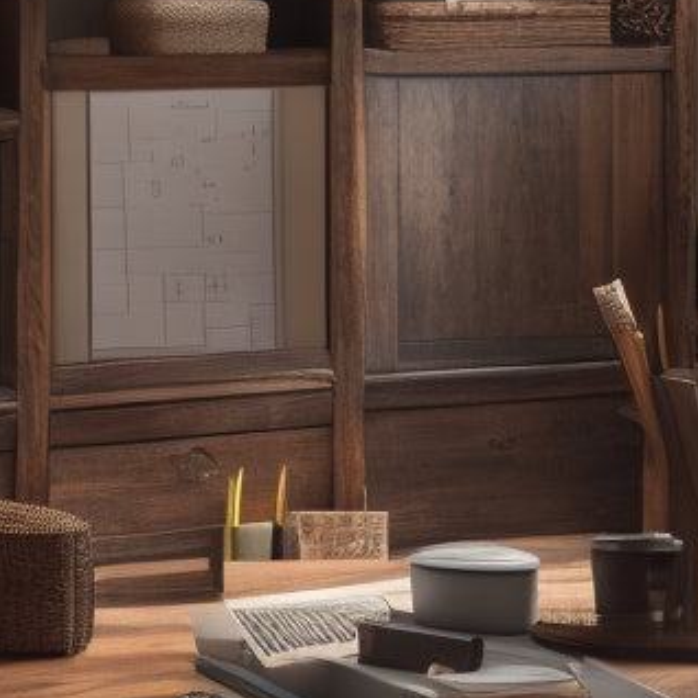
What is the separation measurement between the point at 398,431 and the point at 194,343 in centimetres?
43

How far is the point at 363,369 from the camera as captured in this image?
15.5 ft

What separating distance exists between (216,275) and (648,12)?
98cm

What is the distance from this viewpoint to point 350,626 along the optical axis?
369 centimetres

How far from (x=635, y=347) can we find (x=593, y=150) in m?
1.05

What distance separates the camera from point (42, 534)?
3575 mm

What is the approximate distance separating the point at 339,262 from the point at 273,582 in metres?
0.85

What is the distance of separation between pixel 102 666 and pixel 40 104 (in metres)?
1.24

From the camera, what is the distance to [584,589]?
4.02 meters

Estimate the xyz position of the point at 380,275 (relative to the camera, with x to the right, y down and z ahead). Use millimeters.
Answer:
(59, -137, 4762)

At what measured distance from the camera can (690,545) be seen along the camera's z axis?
3.79 m

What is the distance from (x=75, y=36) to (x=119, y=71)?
338mm

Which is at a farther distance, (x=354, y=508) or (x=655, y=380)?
(x=354, y=508)

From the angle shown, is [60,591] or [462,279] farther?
[462,279]

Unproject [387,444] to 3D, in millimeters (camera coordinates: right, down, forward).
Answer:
(72, 178, 4793)

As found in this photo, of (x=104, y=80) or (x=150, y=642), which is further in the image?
(x=104, y=80)

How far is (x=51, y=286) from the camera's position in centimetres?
454

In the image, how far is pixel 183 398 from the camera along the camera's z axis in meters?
4.62

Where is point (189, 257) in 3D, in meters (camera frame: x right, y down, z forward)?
(-0.29, -0.16, 4.63)

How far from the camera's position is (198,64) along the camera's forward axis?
4.57 m

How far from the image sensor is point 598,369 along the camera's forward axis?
4.88 meters
